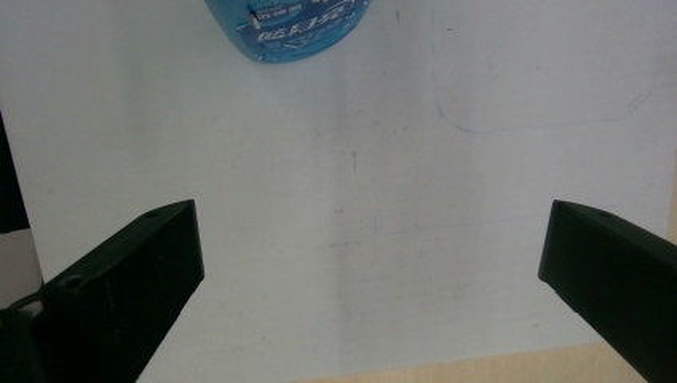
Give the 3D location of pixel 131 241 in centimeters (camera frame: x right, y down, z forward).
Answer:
(-4.1, 1.0, 6.9)

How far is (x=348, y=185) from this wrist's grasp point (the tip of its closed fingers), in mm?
151

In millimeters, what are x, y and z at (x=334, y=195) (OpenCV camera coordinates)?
(-3, 3, 263)

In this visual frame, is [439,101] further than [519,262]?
No

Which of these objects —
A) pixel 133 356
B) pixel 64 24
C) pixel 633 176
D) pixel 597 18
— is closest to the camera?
pixel 133 356

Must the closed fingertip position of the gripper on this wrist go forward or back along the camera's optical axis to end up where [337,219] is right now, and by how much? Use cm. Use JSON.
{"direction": "forward", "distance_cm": 15.4}

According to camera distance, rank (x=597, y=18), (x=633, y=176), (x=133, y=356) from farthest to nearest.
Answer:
(x=633, y=176) > (x=597, y=18) > (x=133, y=356)

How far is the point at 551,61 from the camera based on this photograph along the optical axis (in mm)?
258

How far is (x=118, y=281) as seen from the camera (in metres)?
0.062

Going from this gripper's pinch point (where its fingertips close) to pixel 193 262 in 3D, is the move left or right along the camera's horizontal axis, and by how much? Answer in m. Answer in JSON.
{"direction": "left", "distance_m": 0.046}

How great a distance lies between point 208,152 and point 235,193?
0.035 metres

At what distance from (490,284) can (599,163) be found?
0.131m

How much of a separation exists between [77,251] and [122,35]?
15.8 centimetres

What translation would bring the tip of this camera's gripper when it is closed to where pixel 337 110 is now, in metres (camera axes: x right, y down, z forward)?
(-0.009, -0.065, 0.140)

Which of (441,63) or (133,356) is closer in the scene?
(133,356)

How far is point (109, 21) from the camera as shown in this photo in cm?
22.8

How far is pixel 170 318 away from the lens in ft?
0.258

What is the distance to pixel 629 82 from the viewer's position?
26.6 cm

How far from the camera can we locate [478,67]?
25.5 centimetres

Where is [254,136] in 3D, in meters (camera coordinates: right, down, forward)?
(-0.060, -0.039, 0.250)

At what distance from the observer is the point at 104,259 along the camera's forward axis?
63mm

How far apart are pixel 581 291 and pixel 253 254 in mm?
222

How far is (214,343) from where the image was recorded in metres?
0.276

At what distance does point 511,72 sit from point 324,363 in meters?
0.273

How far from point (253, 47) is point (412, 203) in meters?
0.158

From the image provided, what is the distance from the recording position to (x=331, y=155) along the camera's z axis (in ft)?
0.844

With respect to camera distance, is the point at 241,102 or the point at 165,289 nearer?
the point at 165,289
